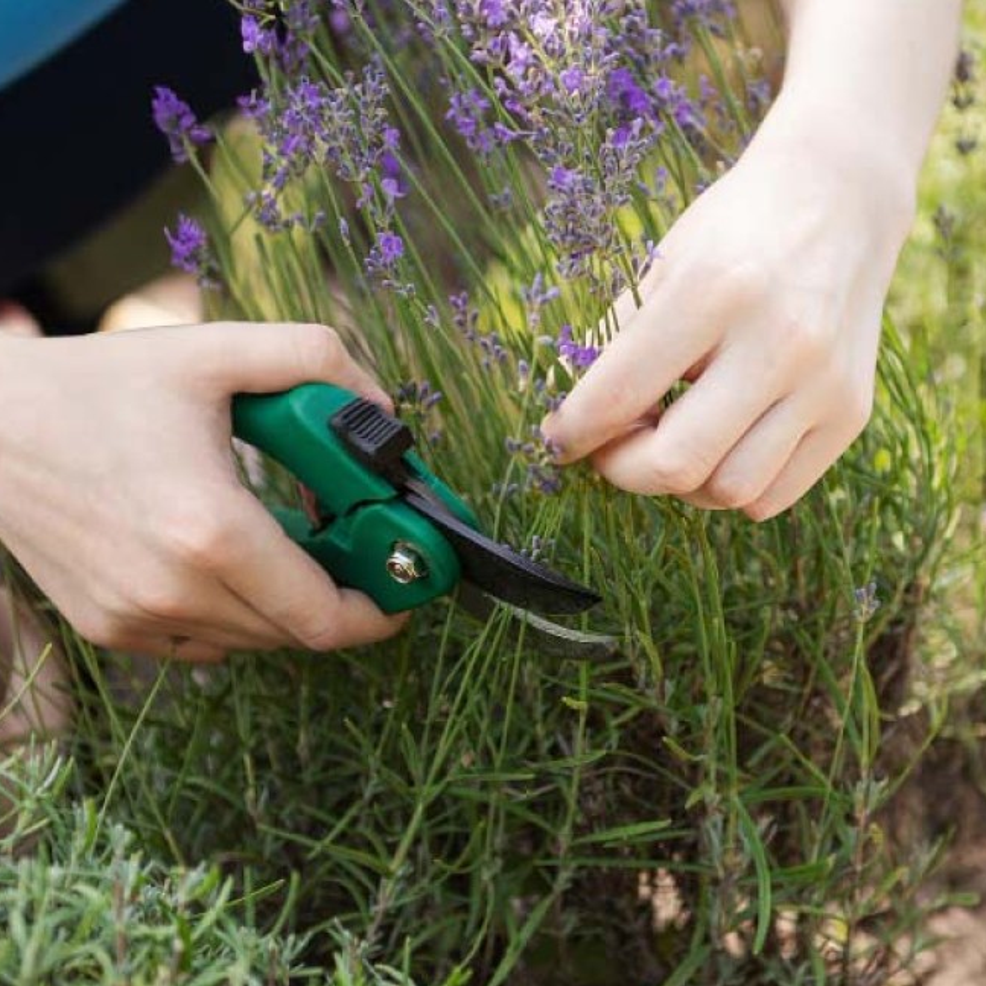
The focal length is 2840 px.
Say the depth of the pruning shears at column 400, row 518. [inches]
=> I'd say 30 inches.
